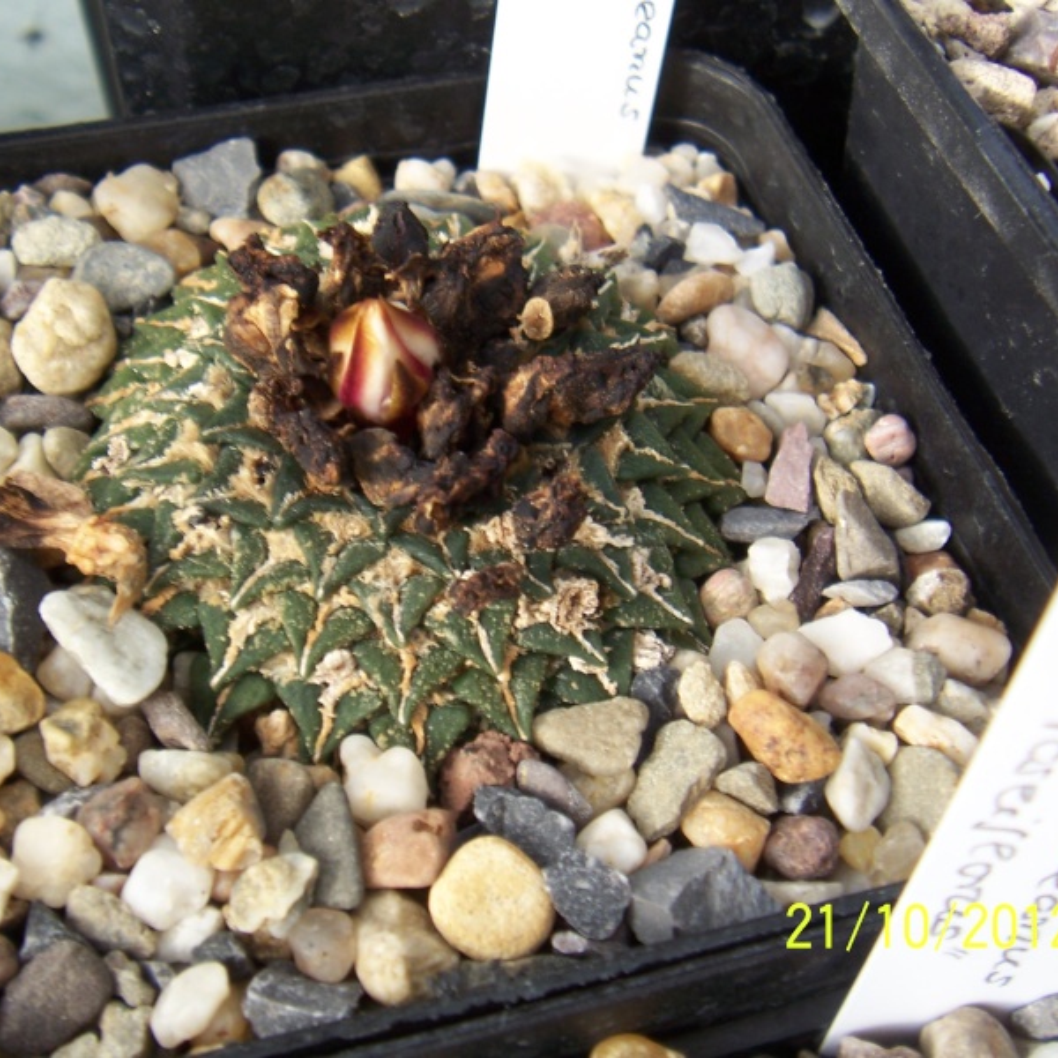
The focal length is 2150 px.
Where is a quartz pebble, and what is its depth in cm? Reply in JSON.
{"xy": [491, 901], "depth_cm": 15.2}
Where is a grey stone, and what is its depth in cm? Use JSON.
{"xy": [695, 894], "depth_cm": 15.3}
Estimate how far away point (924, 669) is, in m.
0.17
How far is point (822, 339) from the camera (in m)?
0.20
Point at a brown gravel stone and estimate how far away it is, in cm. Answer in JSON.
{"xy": [783, 737], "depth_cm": 16.0}
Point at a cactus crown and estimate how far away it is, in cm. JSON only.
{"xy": [409, 503], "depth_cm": 15.6}
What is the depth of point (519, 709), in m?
0.16
